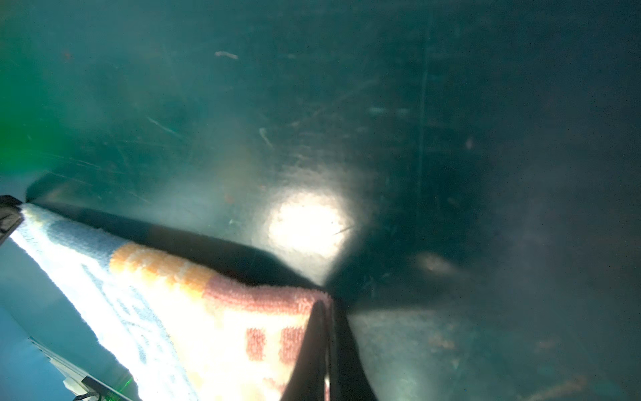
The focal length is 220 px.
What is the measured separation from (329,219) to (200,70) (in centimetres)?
5.8

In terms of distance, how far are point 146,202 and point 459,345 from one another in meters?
0.144

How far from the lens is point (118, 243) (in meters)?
0.117

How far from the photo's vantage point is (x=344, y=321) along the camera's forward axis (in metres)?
0.079

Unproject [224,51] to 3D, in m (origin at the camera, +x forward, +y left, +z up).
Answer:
(0.062, 0.027, 0.036)

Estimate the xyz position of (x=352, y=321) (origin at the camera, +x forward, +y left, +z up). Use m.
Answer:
(0.095, -0.013, -0.053)

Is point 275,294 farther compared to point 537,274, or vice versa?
point 275,294

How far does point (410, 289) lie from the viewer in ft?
0.252

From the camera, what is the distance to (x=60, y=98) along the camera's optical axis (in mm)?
95

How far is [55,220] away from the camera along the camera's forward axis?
0.136 metres

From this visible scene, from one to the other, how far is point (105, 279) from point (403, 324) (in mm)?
160

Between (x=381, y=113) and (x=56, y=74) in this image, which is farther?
(x=56, y=74)

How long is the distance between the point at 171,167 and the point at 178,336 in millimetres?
95

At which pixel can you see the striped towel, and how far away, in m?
(194, 305), 0.102 m

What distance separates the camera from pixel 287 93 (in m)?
0.061

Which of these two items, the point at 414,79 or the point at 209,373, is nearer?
the point at 414,79

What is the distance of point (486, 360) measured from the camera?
79 millimetres

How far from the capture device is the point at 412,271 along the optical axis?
0.073 m
